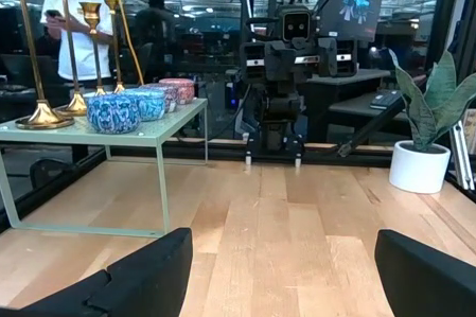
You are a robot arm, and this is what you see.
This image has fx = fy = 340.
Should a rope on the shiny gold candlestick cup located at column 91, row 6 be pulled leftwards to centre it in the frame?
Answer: no
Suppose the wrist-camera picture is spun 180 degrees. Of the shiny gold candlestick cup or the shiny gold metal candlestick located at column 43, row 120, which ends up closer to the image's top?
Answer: the shiny gold metal candlestick
